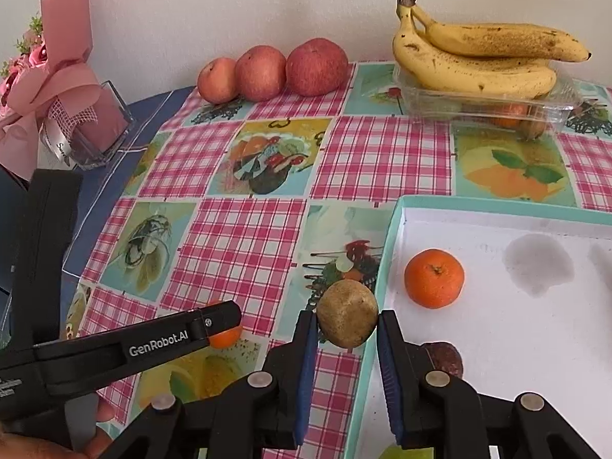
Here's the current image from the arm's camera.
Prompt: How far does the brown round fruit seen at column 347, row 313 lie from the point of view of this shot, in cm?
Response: approx. 11.2 centimeters

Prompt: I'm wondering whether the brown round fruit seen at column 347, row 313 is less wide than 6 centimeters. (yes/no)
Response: yes

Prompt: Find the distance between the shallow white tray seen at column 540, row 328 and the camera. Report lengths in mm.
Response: approx. 181 millimeters

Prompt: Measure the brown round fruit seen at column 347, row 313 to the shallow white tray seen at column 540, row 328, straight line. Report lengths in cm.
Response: approx. 15.5 centimeters

